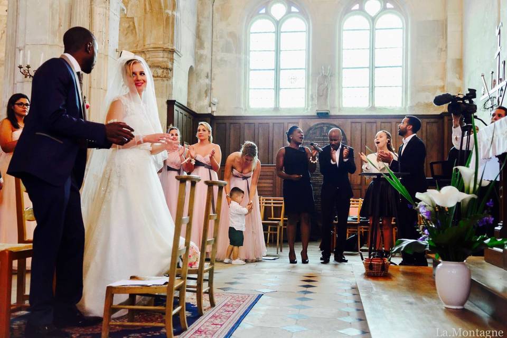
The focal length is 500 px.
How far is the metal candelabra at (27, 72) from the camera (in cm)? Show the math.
Endpoints: (19, 70), (36, 70)
Physical size ≈ 20.0 cm
Size in the image = 36 - 19 = 17 px
Depth = focal length * physical size / size in the image = 500 * 20.0 / 17 = 588.2 cm
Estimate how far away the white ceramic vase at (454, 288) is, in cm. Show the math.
Endpoints: (452, 261), (452, 308)
Physical size ≈ 28.8 cm
Size in the image = 308 - 261 = 47 px
Depth = focal length * physical size / size in the image = 500 * 28.8 / 47 = 306.4 cm
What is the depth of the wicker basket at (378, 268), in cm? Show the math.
Endpoints: (363, 264), (389, 264)
Physical size ≈ 24.7 cm
Size in the image = 389 - 363 = 26 px
Depth = focal length * physical size / size in the image = 500 * 24.7 / 26 = 475.0 cm
